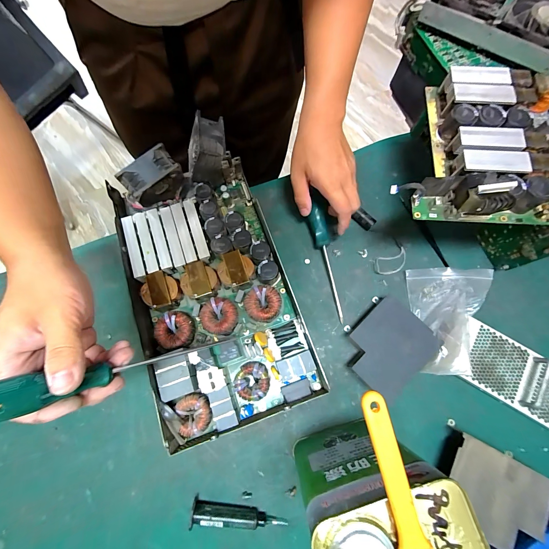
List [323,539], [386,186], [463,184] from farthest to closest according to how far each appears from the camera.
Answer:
[386,186]
[463,184]
[323,539]

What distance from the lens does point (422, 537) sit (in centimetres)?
17.9

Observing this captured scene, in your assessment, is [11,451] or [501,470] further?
[11,451]

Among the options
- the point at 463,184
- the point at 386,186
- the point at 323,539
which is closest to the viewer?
the point at 323,539

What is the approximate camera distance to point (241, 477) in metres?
0.34

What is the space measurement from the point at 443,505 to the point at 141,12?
561 mm

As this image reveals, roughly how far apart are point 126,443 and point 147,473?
0.05 metres

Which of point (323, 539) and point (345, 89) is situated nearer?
point (323, 539)

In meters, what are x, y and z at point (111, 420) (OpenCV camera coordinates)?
(-0.218, 0.195, 0.361)

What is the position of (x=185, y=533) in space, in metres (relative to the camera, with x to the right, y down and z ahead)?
(-0.108, 0.315, 0.328)

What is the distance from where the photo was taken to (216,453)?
0.35 metres

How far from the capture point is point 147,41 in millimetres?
391

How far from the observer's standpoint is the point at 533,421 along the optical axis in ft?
1.18

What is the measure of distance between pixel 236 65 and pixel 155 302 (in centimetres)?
39.9

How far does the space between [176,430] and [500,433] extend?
425 millimetres

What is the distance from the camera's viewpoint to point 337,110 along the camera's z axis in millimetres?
350

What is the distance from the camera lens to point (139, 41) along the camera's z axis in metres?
0.39

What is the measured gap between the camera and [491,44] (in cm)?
36.6

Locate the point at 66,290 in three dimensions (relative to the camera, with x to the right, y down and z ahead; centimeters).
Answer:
(-16.6, 1.2, 21.6)

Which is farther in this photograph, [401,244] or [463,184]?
[401,244]

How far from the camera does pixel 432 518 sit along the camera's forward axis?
7.53 inches

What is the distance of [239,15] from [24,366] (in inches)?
19.86

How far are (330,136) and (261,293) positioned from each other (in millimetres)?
225
